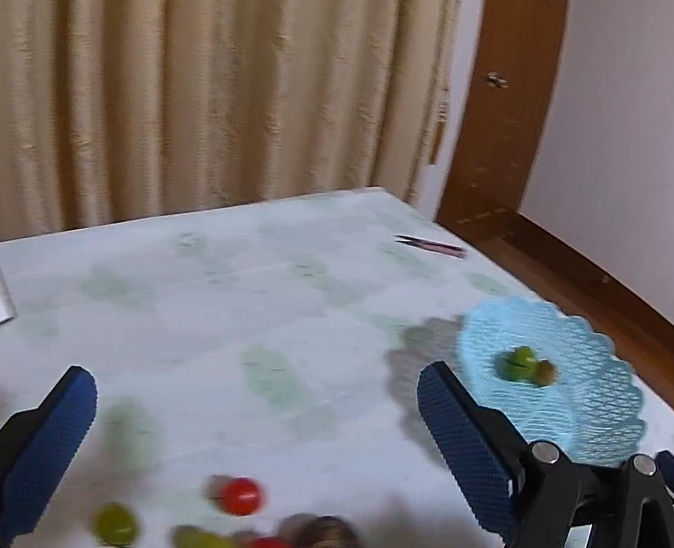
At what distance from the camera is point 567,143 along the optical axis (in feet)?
7.15

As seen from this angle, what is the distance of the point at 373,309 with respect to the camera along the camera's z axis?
43.4 centimetres

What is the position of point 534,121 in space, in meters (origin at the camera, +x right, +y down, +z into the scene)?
(1.233, -0.873, 2.125)

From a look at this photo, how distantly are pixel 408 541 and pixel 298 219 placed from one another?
0.43 m

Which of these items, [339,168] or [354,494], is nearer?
[354,494]

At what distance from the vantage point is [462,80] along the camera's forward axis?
4.814 ft

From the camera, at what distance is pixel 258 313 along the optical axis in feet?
1.29

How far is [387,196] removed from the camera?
2.296 ft

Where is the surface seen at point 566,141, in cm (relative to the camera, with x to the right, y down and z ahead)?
(148.8, -78.1, 217.7)

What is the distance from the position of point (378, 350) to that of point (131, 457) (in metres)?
0.24

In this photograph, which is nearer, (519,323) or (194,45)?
(519,323)

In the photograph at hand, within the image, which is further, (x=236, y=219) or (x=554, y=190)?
(x=554, y=190)

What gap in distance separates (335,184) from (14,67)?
91.7 centimetres

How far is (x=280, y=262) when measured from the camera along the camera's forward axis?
470mm

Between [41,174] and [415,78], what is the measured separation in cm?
99.3

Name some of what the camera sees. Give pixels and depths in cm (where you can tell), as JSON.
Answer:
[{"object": "dark round fruit", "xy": [328, 544], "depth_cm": 20.0}, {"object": "light blue lattice basket", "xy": [599, 412]}, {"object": "small brown fruit", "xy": [546, 372], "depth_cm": 36.4}]

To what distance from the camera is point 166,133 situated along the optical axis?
754 millimetres

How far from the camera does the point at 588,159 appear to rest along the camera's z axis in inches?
82.61
